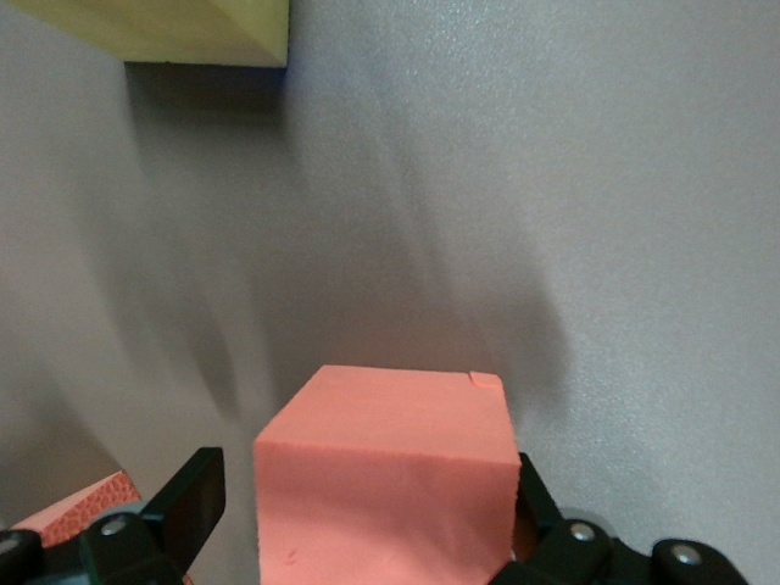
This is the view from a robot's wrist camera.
If a divider were set up midway between the yellow block at (148,31) and the orange block at (388,468), which compartment would the yellow block at (148,31) end up in, from the camera's view: right or left?
left

Seen by the camera, which item is not farther right, the yellow block at (148,31) or the orange block at (388,468)?
the yellow block

